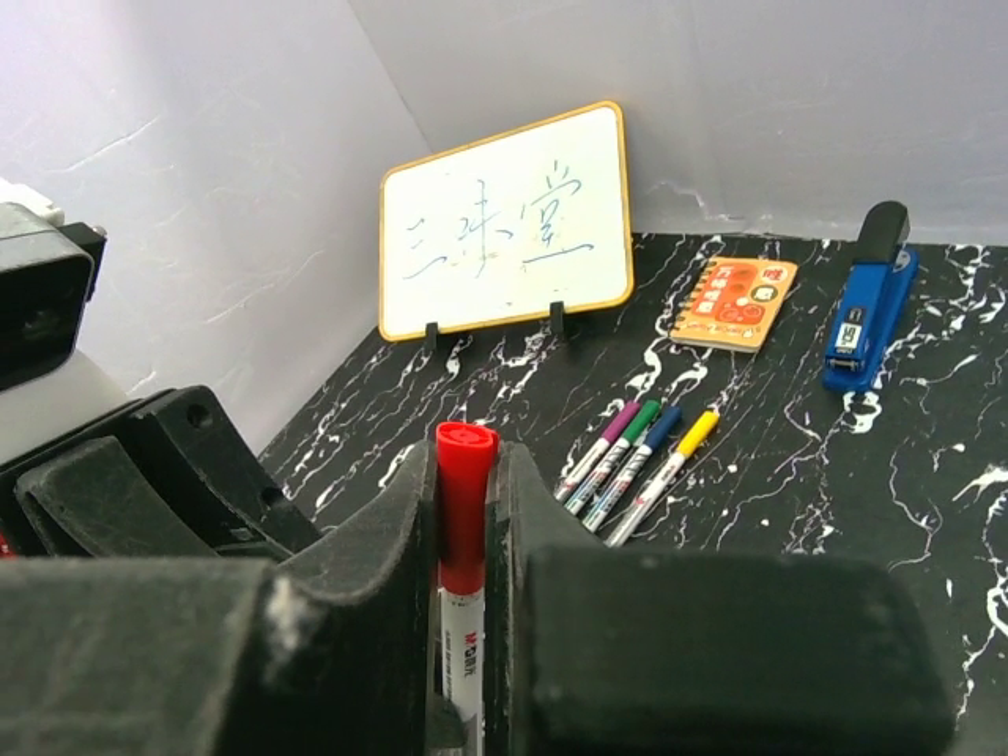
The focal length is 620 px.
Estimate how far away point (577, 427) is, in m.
0.532
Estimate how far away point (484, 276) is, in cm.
65.4
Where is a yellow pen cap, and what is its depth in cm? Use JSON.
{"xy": [701, 429], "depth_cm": 46.4}
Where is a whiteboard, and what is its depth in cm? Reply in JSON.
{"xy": [509, 224], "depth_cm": 64.9}
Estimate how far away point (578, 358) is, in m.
0.589
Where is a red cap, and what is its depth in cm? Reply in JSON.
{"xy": [466, 448], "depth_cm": 12.2}
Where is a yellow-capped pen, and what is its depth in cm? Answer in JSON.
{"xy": [646, 500], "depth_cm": 44.3}
